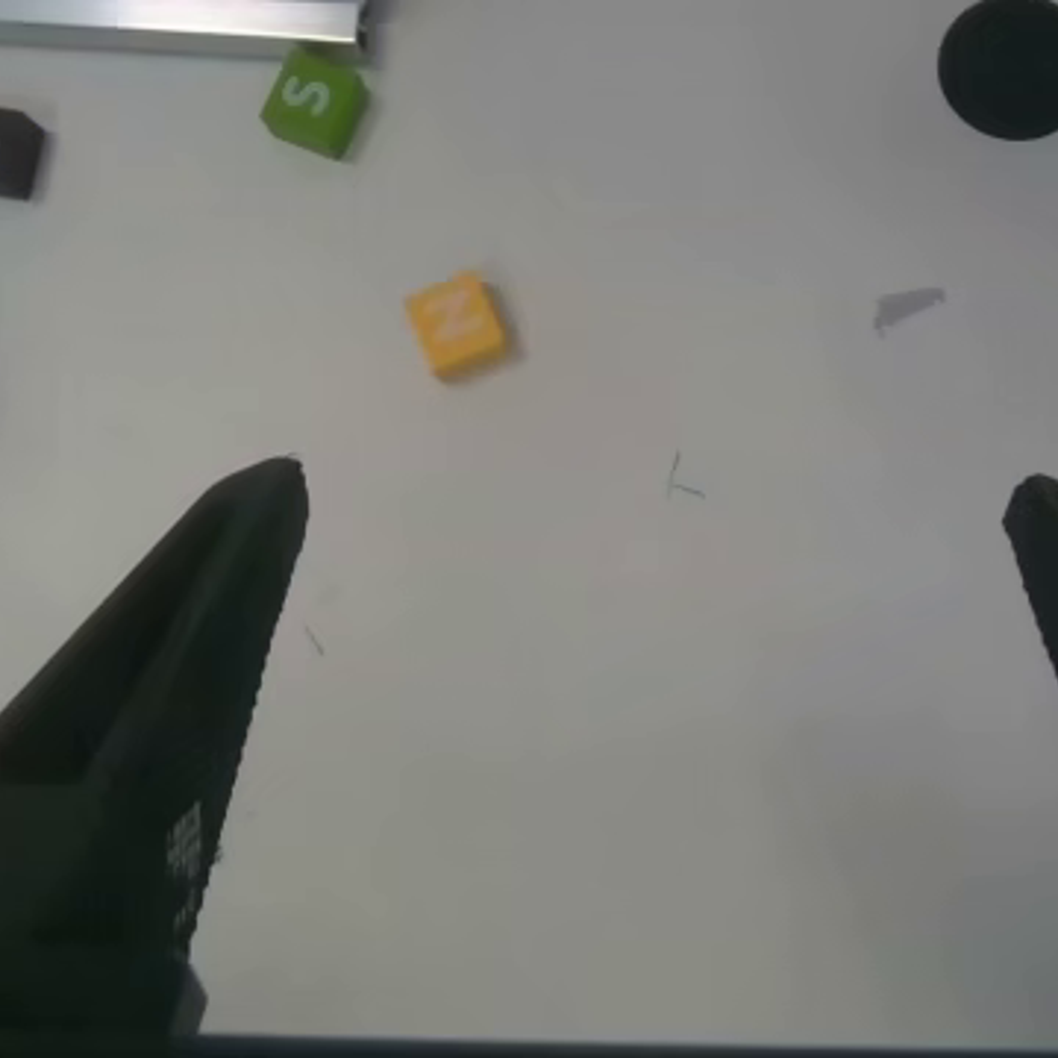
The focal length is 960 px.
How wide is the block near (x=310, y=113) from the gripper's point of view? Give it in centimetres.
~3.3cm
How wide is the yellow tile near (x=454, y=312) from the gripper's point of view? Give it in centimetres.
~2.9cm
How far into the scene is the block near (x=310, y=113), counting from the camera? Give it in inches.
~13.9in
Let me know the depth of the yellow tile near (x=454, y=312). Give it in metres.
~0.343m
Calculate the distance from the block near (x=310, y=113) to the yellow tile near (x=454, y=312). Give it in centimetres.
~9.5cm
